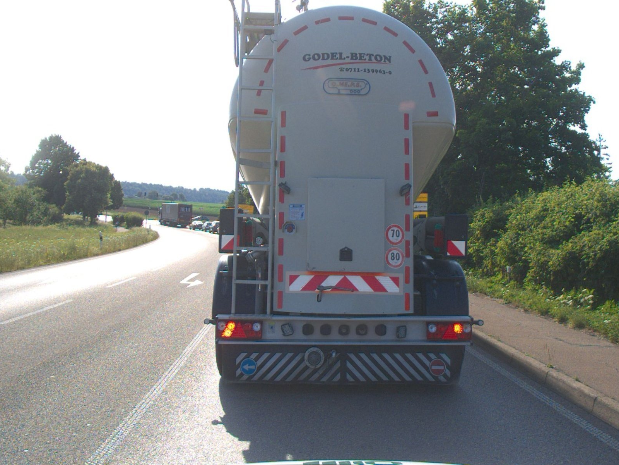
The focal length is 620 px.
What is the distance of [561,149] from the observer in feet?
83.7

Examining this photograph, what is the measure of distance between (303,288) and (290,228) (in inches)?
22.3

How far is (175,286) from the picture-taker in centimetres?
1636

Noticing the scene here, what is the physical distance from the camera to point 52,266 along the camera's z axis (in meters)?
23.4

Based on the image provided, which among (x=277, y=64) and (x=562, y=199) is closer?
(x=277, y=64)

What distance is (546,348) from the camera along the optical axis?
7644mm

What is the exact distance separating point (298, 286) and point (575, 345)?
13.7 feet

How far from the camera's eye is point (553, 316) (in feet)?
35.1

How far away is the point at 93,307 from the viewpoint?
11777 mm

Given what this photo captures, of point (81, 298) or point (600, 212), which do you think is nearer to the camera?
point (600, 212)

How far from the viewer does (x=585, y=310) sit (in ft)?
31.9

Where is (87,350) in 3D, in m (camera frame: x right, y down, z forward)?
(-2.73, 1.39, 7.74)

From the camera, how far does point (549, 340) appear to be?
833cm

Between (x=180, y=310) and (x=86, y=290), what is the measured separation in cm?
426

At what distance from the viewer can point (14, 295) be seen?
13545 mm

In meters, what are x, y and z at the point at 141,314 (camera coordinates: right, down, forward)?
(-2.96, 1.37, 11.05)

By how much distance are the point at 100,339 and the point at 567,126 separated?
24.9m

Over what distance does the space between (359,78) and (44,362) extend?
15.1ft

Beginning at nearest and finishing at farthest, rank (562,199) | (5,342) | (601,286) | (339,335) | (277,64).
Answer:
(339,335) → (277,64) → (5,342) → (601,286) → (562,199)

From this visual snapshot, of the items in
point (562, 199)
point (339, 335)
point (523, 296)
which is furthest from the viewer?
point (562, 199)

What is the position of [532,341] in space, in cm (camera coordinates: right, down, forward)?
(293, 136, 817)

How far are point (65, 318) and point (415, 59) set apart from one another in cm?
725

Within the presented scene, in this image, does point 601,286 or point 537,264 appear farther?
point 537,264
